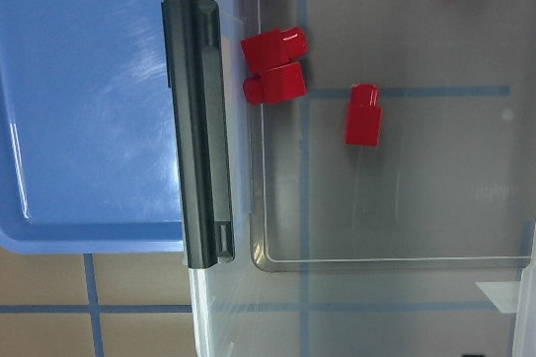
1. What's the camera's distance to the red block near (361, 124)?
~429 mm
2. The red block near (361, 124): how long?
~57 mm
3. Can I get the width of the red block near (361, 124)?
~31 mm
